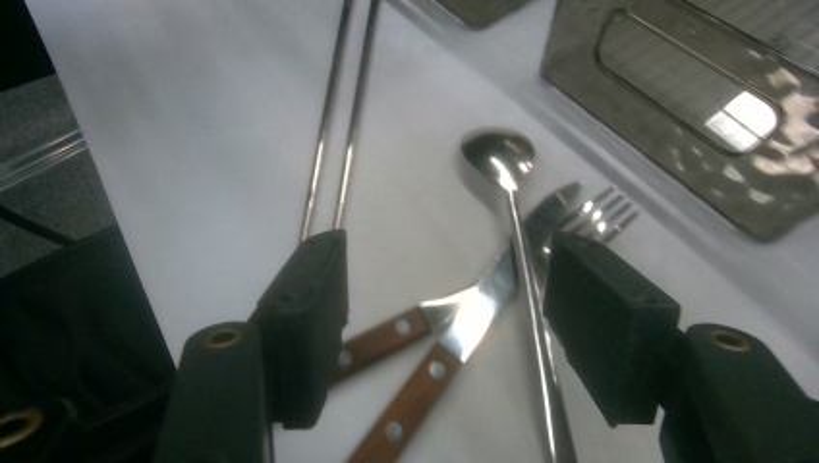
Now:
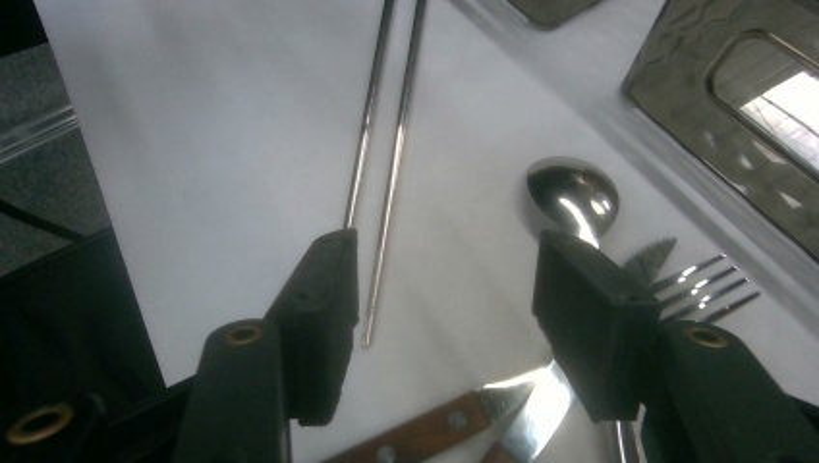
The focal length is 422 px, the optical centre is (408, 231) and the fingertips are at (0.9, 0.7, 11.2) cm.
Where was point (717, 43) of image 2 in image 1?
[595, 23]
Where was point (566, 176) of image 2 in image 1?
[496, 141]
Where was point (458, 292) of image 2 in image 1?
[406, 234]
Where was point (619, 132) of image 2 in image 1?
[538, 105]
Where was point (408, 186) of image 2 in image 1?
[363, 155]
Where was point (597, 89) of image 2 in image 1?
[521, 74]
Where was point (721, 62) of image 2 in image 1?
[601, 39]
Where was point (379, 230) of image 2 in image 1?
[339, 189]
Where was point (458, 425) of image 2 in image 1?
[403, 330]
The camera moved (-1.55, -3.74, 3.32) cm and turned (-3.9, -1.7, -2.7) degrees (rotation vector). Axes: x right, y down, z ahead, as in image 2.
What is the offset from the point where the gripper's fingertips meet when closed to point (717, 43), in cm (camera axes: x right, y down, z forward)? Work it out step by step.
In image 1: (595, 23)
Lens distortion: small
With the camera's turn undone = (595, 23) rotated by (3.9, 1.7, 2.7) degrees = (628, -7)
Shift in x = 628 - 717 = -89 px
Pixels from centre = 628 - 408 = 220 px
Depth = (focal length · move right - pixels from centre · move ahead) / shift = (422 · (-1.55) - 220 · 3.32) / (-89) = (-654.1 - 730.4) / (-89) = -1384.5 / (-89) = 15.6 cm
Right of the camera ≈ 11.6 cm
Down from the camera ≈ -7.0 cm
From the fingertips = (right, down, depth) - fingertips = (11.6, -7.0, 15.6) - (0.9, 0.7, 11.2) = (10.7, -7.7, 4.4) cm
Would closing now pinch that exact spot? no
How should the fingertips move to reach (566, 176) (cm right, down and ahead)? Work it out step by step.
In image 1: (496, 141)
Lens distortion: small
With the camera's turn undone = (496, 141) rotated by (3.9, 1.7, 2.7) degrees = (516, 114)
Shift in y = 114 - 176 = -62 px
Pixels from centre = 114 - 231 = -117 px
Depth = (focal length · move down - pixels from centre · move ahead) / shift = (422 · (-3.74) - (-117) · 3.32) / (-62) = (-1578.28 - (-388.44)) / (-62) = -1189.84 / (-62) = 19.2 cm
Right of the camera = (x - centre x) · depth / focal length = (566 - 408) · 19.2 / 422 = 7.2 cm
Down from the camera = (y - centre y) · depth / focal length = (176 - 231) · 19.2 / 422 = -2.5 cm
From the fingertips = (right, down, depth) - fingertips = (7.2, -2.5, 19.2) - (0.9, 0.7, 11.2) = (6.3, -3.2, 8.0) cm
Would closing now pinch that exact spot? no
